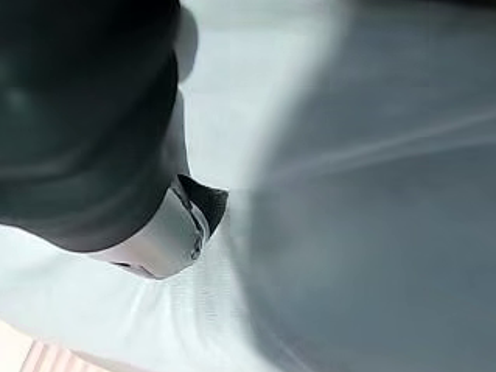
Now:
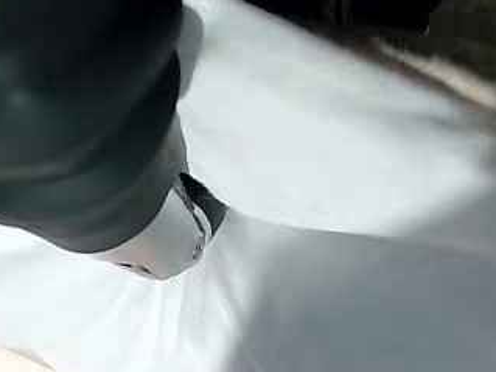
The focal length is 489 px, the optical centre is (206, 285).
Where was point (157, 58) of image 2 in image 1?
on the gripper
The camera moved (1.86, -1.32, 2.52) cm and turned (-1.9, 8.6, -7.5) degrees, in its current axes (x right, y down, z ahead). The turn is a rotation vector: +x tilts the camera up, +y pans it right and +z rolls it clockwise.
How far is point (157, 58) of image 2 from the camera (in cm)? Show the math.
Match in image 1: it moves with the camera, so can't triangulate
Estimated depth ~ 6.0 cm
